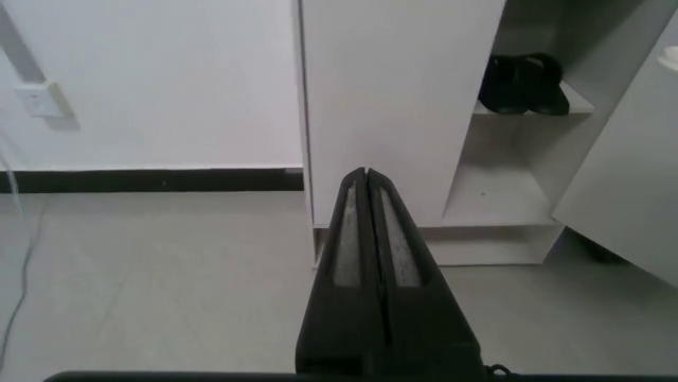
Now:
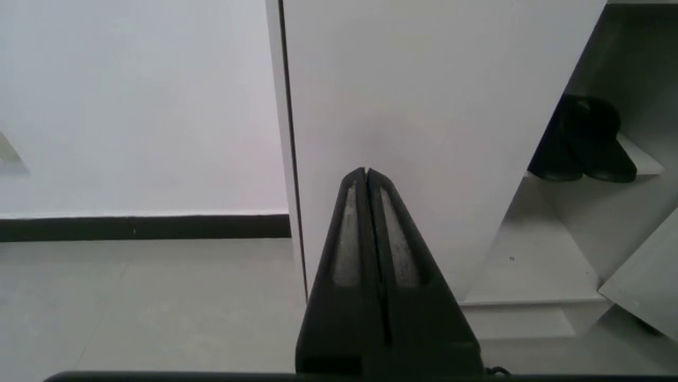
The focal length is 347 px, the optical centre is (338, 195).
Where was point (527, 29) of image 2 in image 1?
out of view
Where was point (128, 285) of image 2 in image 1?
[162, 226]
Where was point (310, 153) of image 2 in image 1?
[322, 77]
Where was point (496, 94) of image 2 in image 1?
[450, 33]
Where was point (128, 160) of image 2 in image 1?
[164, 117]
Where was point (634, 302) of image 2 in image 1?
[575, 219]
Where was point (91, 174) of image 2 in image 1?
[132, 130]
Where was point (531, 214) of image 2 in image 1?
[501, 162]
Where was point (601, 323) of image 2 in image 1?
[560, 253]
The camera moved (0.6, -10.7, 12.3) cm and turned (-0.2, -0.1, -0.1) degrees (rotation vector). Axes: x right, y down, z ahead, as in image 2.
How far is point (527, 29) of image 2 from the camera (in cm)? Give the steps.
In image 1: out of view, so can't triangulate
Depth ≈ 24.1 cm
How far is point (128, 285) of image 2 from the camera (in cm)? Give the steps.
In image 1: (162, 226)
Lens distortion: small
Corrected for the turn = (162, 226) rotated by (0.2, 0.1, 0.1) degrees = (163, 224)
Disparity in y = 224 - 285 = -61 px
Pixels from centre = 224 - 195 = 29 px
Depth = (focal length · move down - pixels from centre · move ahead) / disparity = (347 · (-10.7) - 29 · 12.3) / (-61) = (-3712.9 - 356.7) / (-61) = -4069.6 / (-61) = 66.7 cm
